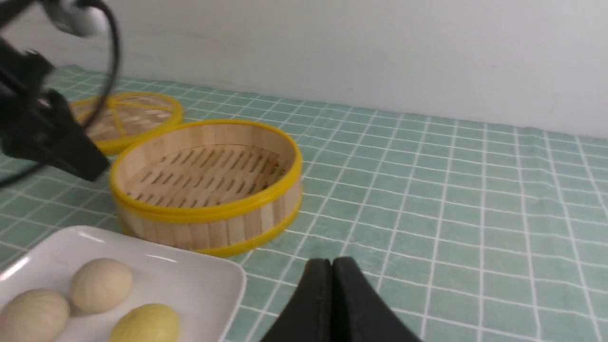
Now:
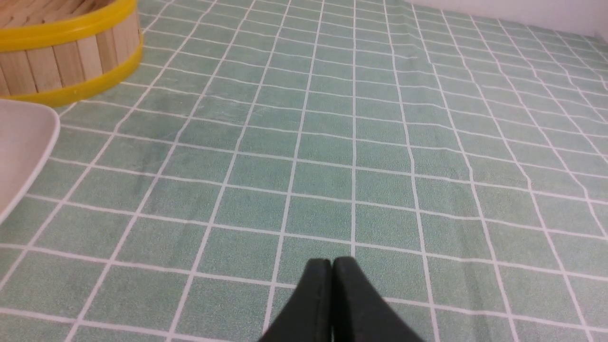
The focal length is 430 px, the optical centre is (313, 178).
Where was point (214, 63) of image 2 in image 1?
[356, 208]
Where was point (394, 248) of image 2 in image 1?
out of view
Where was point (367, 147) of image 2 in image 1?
[494, 305]
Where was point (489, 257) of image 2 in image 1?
out of view
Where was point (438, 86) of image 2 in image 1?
[569, 234]
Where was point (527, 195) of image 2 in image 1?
out of view
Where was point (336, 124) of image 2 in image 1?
[464, 276]
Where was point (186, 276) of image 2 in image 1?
out of view
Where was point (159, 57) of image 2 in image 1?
[314, 204]
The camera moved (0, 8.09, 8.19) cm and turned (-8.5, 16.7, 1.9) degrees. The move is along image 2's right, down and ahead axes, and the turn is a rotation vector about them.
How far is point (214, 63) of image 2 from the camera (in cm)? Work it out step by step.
Match in image 1: (356, 208)
Lens distortion: small
Corrected for the turn = (356, 208) rotated by (8.5, -16.7, -1.9) degrees = (229, 144)
Shift in y = 144 - 63 = 81 px
Pixels from centre = 144 - 178 = -34 px
Depth = (focal length * move down - pixels from centre * move ahead) / shift = (430 * 8.09 - (-34) * 8.19) / 81 = (3478.7 - (-278.46)) / 81 = 3757.16 / 81 = 46.4 cm
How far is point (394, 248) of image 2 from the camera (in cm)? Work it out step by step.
Match in image 1: out of view, so can't triangulate
Depth by eye: about 30.0 cm
